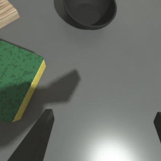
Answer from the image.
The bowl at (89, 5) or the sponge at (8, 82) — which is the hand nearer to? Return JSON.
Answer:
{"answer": "sponge"}
